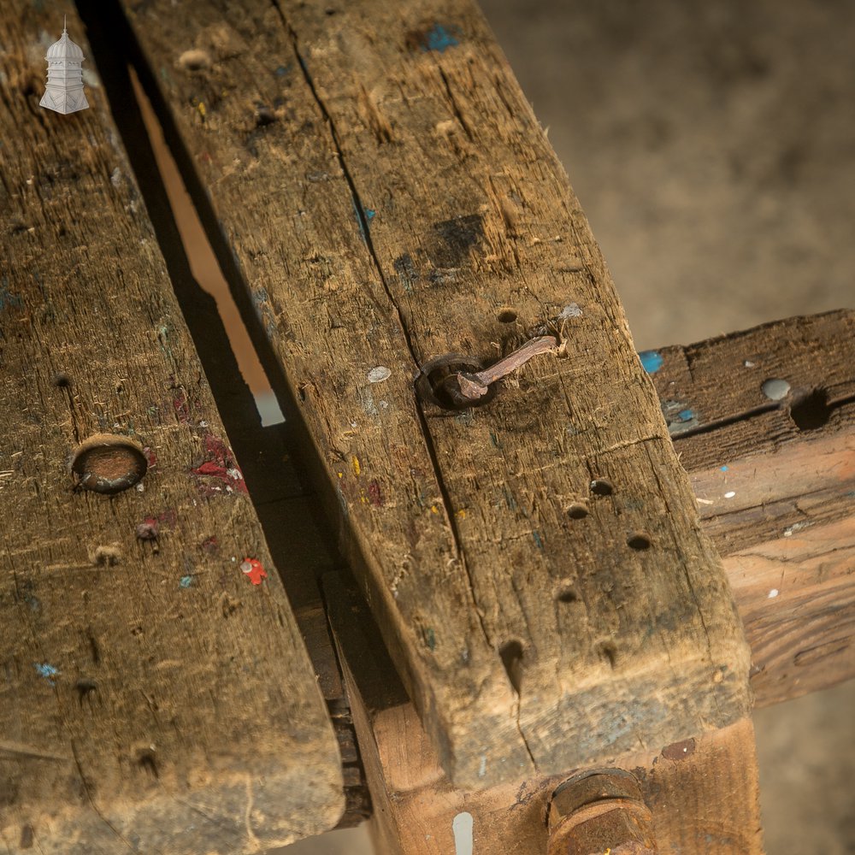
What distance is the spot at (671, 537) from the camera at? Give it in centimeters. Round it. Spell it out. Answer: Fifty-three centimetres
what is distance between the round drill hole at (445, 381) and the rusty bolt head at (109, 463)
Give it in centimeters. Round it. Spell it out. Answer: Eleven centimetres
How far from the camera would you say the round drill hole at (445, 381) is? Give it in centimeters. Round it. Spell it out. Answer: Fifty-five centimetres
